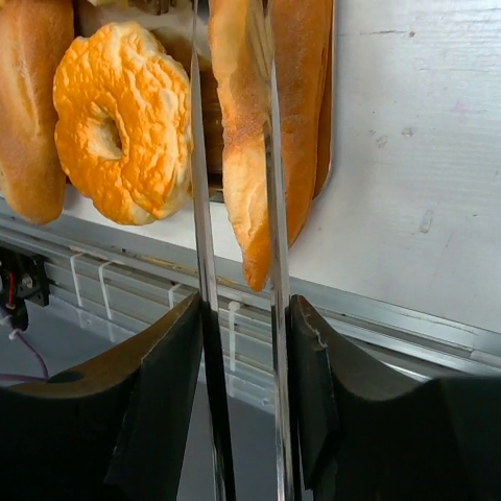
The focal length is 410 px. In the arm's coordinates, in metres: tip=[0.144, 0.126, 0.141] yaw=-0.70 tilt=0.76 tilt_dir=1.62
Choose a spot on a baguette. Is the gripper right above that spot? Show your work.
Baguette: at (302, 21)
Where the gripper would land: (369, 221)
Offset right in the image ≈ -0.028 m
Offset up in the image ≈ 0.106 m
Image right, in the arm's axes = (cos(yaw), sin(yaw)) = (cos(-0.70), sin(-0.70)) = (0.765, -0.644)
Image up, in the arm's axes = (-sin(yaw), cos(yaw)) = (0.644, 0.765)
Move = offset right · image right + offset up · image up = -0.028 · (0.765, -0.644) + 0.106 · (0.644, 0.765) = (0.047, 0.099) m
Goal = tip + move = (0.144, 0.126) + (0.047, 0.099) = (0.191, 0.225) m
Distance to move = √(0.047² + 0.099²) = 0.110 m
Lined up (within 0.02 m)? 0.110 ≥ 0.02, so no
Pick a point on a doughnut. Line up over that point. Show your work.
Doughnut: at (121, 91)
Where the gripper would land: (369, 221)
Offset right in the image ≈ -0.164 m
Offset up in the image ≈ 0.075 m
Image right, in the arm's axes = (cos(yaw), sin(yaw)) = (cos(-0.70), sin(-0.70)) = (0.765, -0.644)
Image up, in the arm's axes = (-sin(yaw), cos(yaw)) = (0.644, 0.765)
Move = offset right · image right + offset up · image up = -0.164 · (0.765, -0.644) + 0.075 · (0.644, 0.765) = (-0.077, 0.163) m
Goal = tip + move = (0.144, 0.126) + (-0.077, 0.163) = (0.067, 0.289) m
Distance to move = √((-0.077)² + 0.163²) = 0.180 m
Lined up before moving (within 0.02 m)? 0.180 ≥ 0.02, so no
